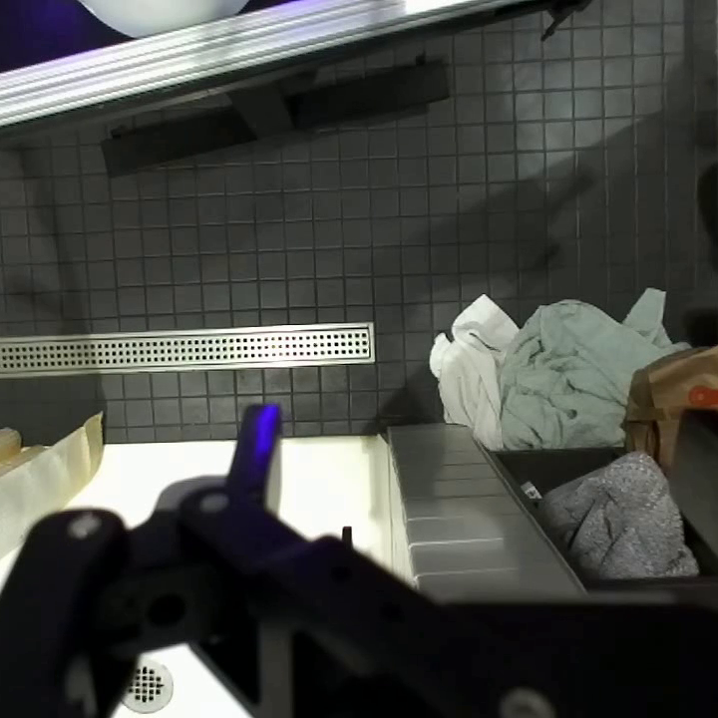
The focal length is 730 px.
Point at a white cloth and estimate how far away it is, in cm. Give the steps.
Location: (466, 360)
Endpoints: (463, 424), (480, 296)
Apparent size = sqrt((480 - 463)^2 + (424 - 296)^2) = 129 px
Real size ≈ 23.3 cm
Depth = focal length * real size / apparent size = 730 * 23.3 / 129 = 131.9 cm
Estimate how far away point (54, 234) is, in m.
1.359
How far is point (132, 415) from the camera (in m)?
1.379
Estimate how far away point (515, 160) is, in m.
1.305
